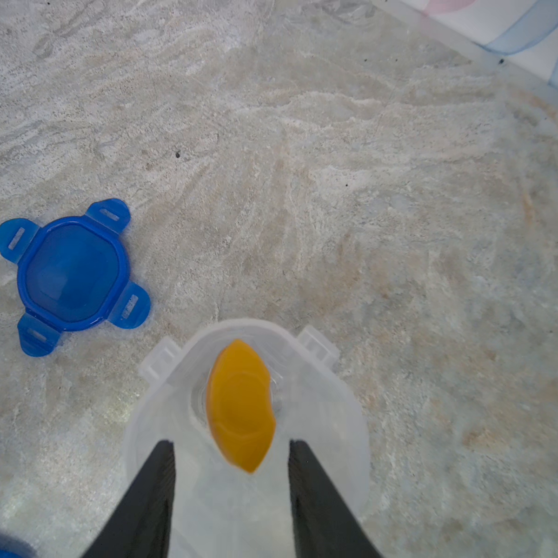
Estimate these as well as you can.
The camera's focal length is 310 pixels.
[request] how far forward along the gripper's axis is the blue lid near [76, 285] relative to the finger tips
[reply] That'd be 15.6 cm.
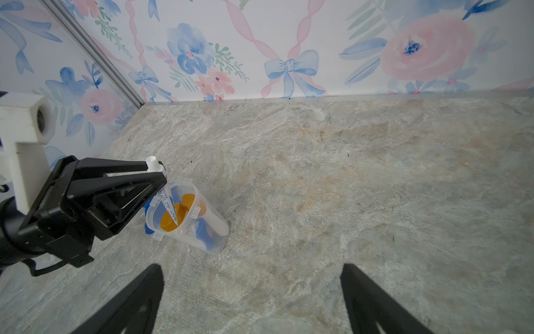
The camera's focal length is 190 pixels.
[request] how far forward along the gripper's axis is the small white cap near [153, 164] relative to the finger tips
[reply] That'd be 13.8 cm.
